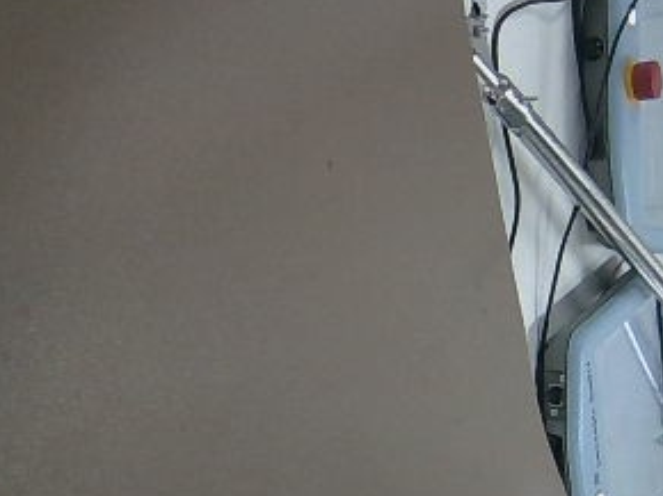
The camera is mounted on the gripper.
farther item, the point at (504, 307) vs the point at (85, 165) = point at (504, 307)
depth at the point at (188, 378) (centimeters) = 27.7
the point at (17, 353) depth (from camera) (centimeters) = 22.8
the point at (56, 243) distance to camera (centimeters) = 23.9
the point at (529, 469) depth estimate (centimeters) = 46.7
